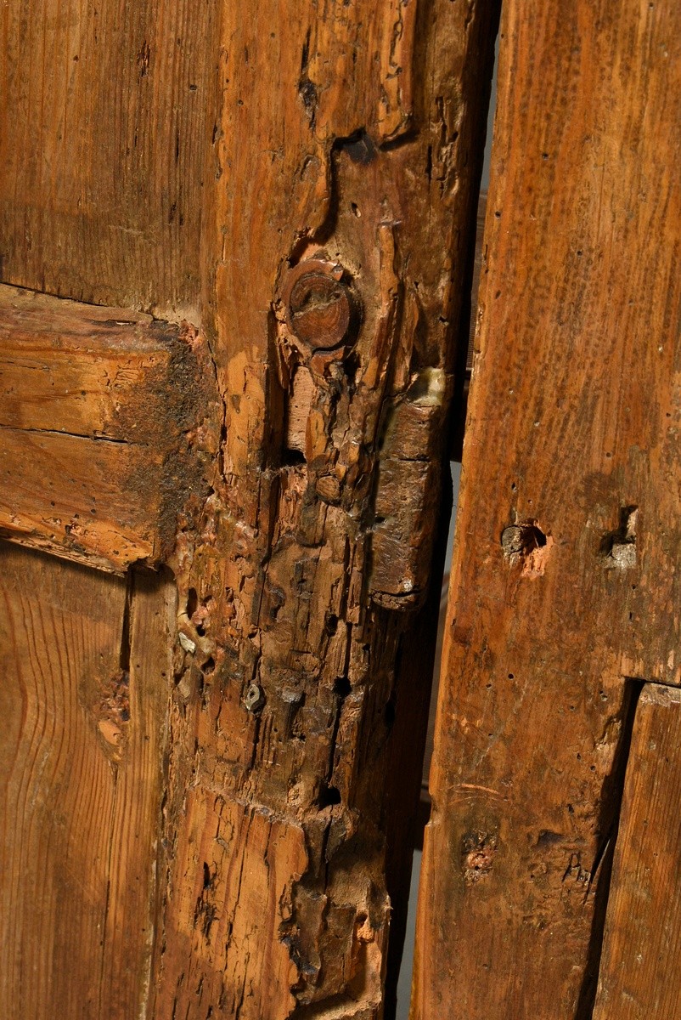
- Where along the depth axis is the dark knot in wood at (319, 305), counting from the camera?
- approximately 21.3 inches
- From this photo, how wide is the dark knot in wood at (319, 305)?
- approximately 0.9 inches
